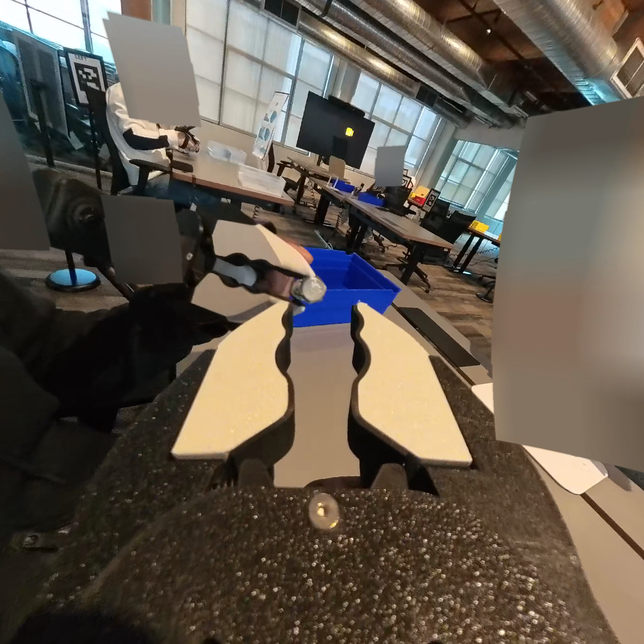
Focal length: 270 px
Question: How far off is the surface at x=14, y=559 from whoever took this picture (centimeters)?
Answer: 19.4 cm

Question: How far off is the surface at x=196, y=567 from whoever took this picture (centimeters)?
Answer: 4.2 cm

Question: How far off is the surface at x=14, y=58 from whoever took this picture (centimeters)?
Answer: 299.6 cm

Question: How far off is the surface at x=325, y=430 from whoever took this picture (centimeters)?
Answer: 39.0 cm

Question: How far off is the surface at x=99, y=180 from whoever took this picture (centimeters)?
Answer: 248.0 cm

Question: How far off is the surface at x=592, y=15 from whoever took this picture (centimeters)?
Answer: 248.3 cm

